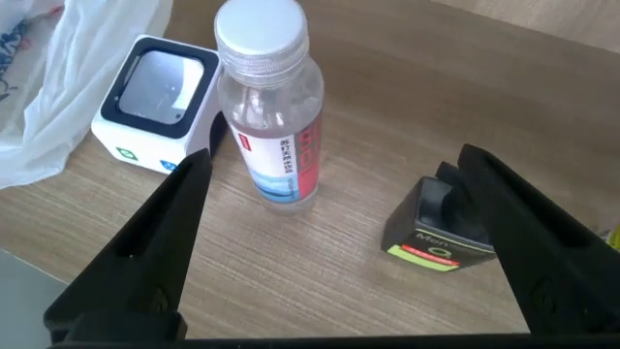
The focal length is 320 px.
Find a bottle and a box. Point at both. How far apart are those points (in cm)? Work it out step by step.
Bottle: at (271, 107), depth ≈ 15.1 cm
Box: at (441, 228), depth ≈ 19.2 cm
Gap in the image plane ≈ 11.8 cm
Depth gap = 19.2 - 15.1 = 4.1 cm
Straight-line distance = √(gap in the image plane² + depth gap²) = √(11.8² + 4.1²) = 12.5 cm
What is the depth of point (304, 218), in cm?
29.5
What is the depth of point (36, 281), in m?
0.285
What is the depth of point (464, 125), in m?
0.326
